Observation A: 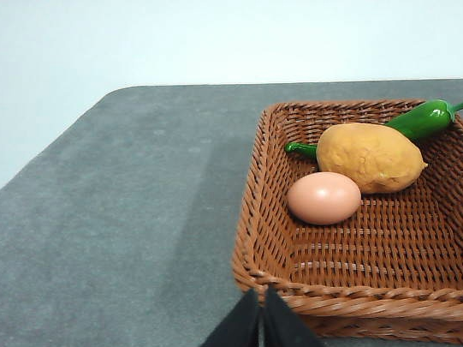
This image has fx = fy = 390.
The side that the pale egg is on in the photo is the right.
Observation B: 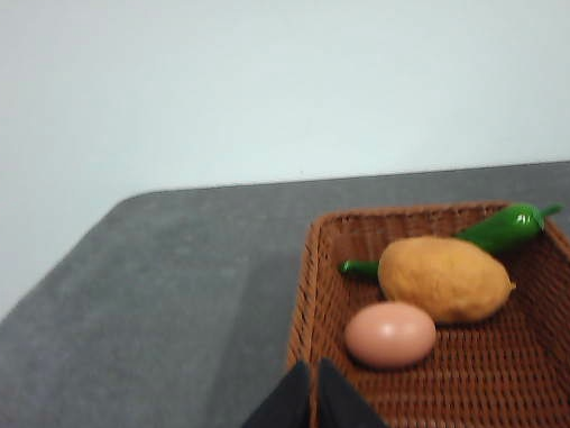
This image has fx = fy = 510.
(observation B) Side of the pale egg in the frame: right.
